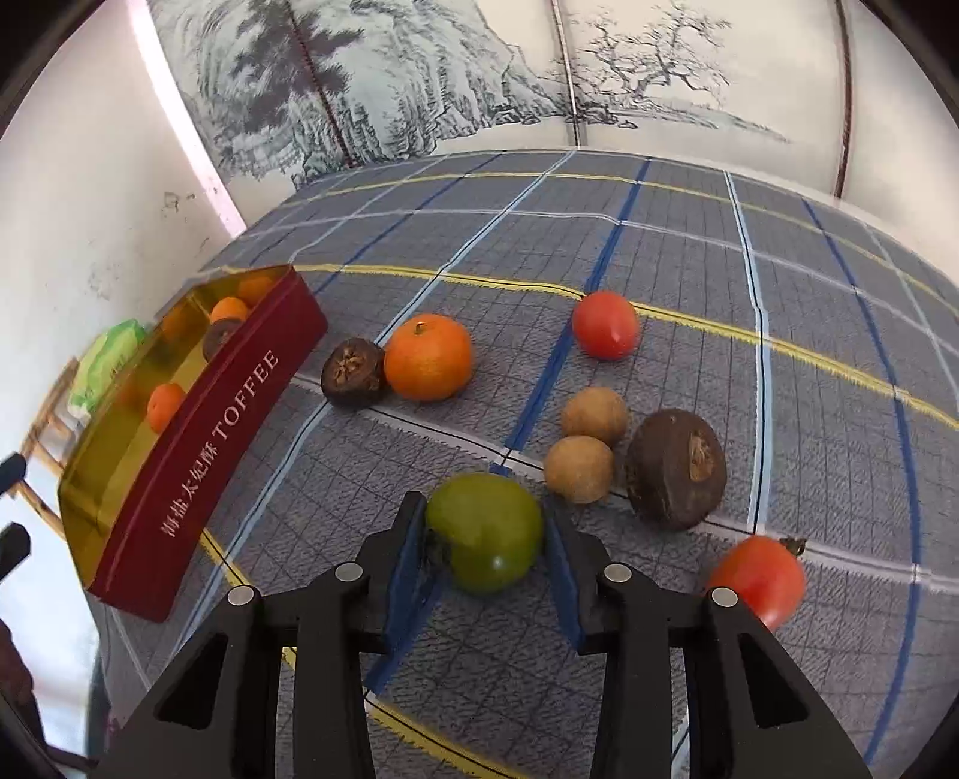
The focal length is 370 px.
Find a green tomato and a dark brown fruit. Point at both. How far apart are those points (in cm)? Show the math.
Green tomato: at (491, 523), depth ≈ 10.0 cm
Dark brown fruit: at (674, 455), depth ≈ 10.1 cm
Gap in the image plane ≈ 5.9 cm
Depth gap = 10.1 - 10.0 = 0.1 cm
Distance = √(gap in the image plane² + depth gap²) = √(5.9² + 0.1²) = 5.9 cm
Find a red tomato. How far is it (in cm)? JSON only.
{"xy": [604, 317], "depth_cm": 15.1}
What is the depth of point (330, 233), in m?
0.361
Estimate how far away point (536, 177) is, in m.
0.344
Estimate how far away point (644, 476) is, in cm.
10.2
